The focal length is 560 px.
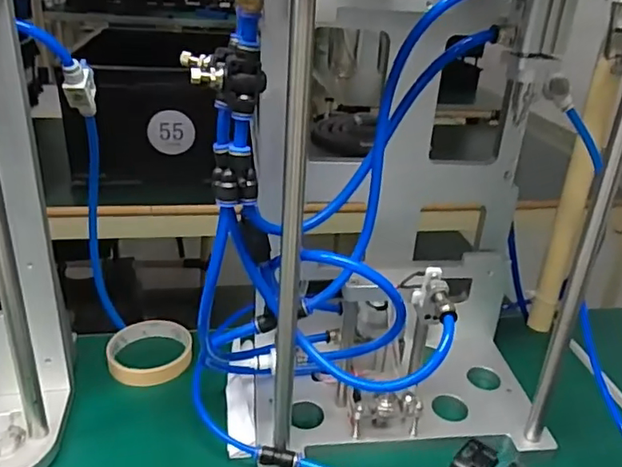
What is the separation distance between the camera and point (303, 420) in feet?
1.755

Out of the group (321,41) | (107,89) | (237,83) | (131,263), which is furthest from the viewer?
(131,263)

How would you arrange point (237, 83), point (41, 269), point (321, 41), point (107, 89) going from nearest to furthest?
1. point (237, 83)
2. point (41, 269)
3. point (321, 41)
4. point (107, 89)

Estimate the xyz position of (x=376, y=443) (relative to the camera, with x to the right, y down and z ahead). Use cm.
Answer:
(5.9, 18.6, 50.5)

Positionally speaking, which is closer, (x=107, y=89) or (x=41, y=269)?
(x=41, y=269)

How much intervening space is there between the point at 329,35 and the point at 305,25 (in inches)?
8.03

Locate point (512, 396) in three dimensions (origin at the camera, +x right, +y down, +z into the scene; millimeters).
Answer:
(203, 163, 564)

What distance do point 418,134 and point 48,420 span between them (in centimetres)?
41.2

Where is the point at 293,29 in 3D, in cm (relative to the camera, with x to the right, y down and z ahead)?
(-1.1, -12.1, 32.9)

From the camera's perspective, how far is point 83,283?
54.88 inches

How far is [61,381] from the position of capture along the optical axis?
52.0 cm

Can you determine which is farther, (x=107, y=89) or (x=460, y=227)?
(x=107, y=89)

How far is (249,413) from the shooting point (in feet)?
1.718

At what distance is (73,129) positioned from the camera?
1.064 meters

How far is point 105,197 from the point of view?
112.5 centimetres

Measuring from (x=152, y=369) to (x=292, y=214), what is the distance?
0.895 feet

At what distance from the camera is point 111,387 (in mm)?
561

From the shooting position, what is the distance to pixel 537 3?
0.382 m

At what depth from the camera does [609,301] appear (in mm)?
1347

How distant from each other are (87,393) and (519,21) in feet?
1.654

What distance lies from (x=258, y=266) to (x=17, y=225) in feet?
0.638

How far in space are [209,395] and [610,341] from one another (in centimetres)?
44.8

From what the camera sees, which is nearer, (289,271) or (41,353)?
(289,271)
